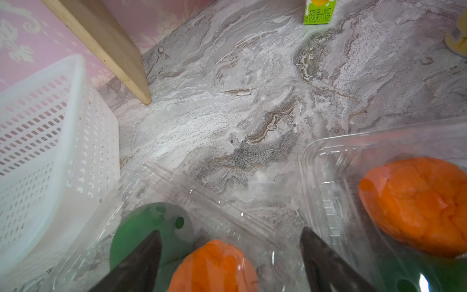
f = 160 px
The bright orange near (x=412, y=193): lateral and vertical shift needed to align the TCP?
4.9 in to the right, 0.3 in up
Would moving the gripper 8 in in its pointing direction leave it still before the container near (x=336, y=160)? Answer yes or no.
no
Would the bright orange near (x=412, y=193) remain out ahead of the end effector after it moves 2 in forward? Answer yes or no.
no
